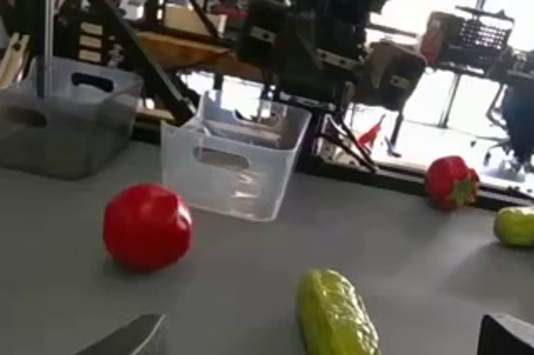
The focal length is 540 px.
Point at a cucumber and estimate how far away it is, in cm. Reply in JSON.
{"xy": [337, 325], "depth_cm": 35.1}
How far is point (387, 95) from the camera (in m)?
0.56
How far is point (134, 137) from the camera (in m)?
0.75
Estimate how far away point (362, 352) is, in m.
0.34
